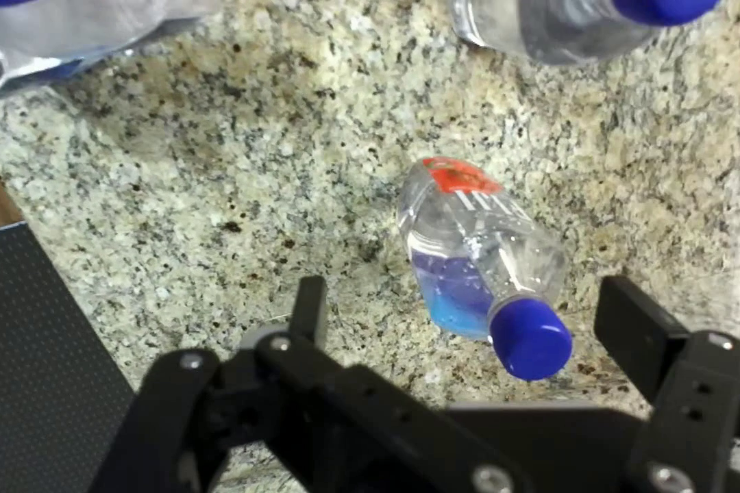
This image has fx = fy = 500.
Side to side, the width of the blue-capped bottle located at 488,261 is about 72 millimeters.
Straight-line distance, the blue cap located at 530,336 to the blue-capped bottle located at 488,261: 51 millimeters.
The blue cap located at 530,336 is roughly 29 millimeters across.
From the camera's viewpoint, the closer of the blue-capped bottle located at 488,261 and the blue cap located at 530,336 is the blue cap.
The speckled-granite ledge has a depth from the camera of 338 millimeters.
